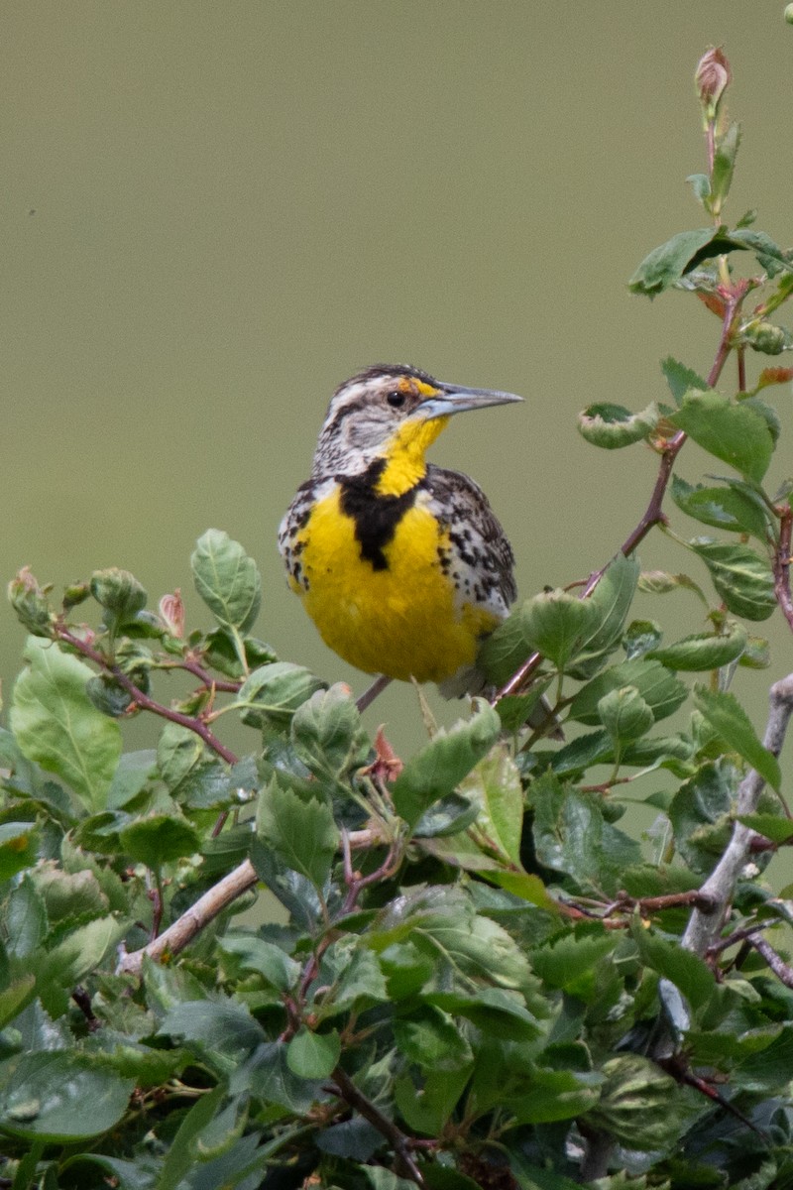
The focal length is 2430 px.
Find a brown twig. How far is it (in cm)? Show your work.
Location: (660, 481)
Edges: (496, 702), (745, 281)
Size in pixels = √((745 − 496)² + (702 − 281)²) = 489 px
True size ≈ 17.4 cm
Depth = focal length × true size ÷ size in pixels = 2430 × 17.4 ÷ 489 = 86.5 cm
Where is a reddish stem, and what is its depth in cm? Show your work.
Location: (145, 697)
Edges: (55, 629), (236, 762)
Size in pixels = √((236 − 55)² + (762 − 629)²) = 225 px
True size ≈ 8.1 cm
Depth = focal length × true size ÷ size in pixels = 2430 × 8.1 ÷ 225 = 87.5 cm
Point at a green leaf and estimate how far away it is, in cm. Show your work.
Location: (64, 722)
Edges: (28, 641), (102, 808)
Size in pixels = √((102 − 28)² + (808 − 641)²) = 183 px
True size ≈ 6.7 cm
Depth = focal length × true size ÷ size in pixels = 2430 × 6.7 ÷ 183 = 89.0 cm
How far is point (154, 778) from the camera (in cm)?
88.5
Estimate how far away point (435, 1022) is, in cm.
70.7
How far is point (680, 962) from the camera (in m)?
0.727
